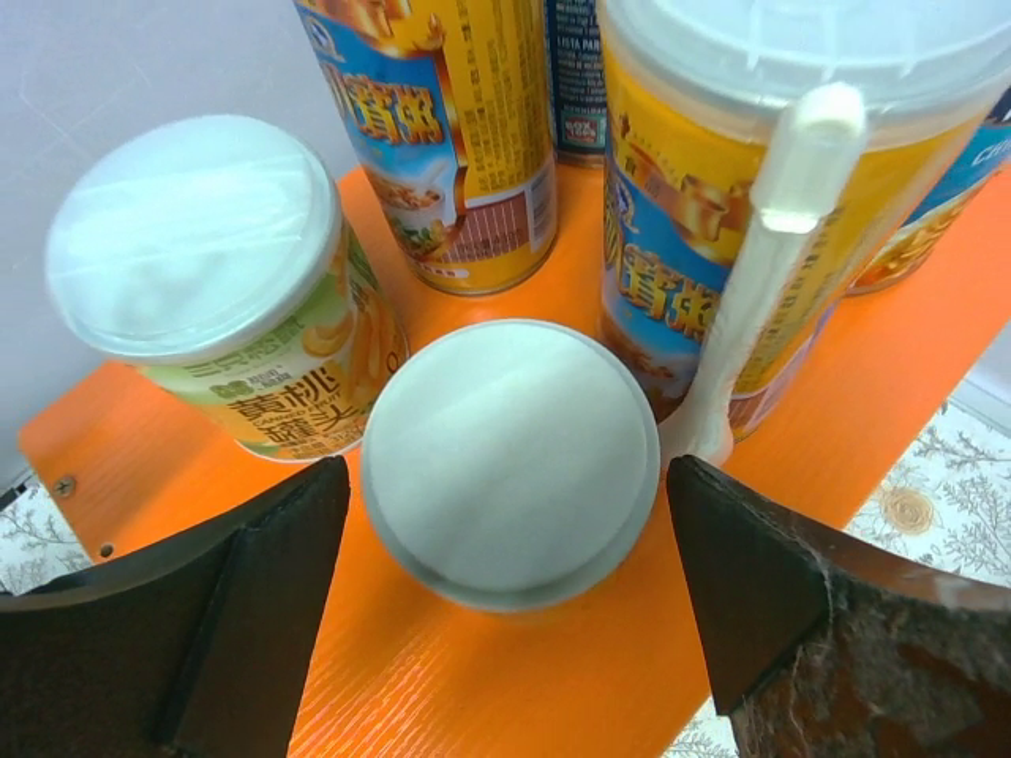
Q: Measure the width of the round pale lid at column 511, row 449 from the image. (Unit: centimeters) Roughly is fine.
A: About 6 centimeters.
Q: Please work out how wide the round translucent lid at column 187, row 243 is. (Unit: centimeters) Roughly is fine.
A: About 7 centimeters.
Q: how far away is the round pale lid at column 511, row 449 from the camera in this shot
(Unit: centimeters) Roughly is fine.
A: About 13 centimeters.
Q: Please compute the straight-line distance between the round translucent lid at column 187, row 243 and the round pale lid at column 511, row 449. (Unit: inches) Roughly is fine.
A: About 4 inches.
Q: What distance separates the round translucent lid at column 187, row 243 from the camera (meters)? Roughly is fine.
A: About 0.15 meters.
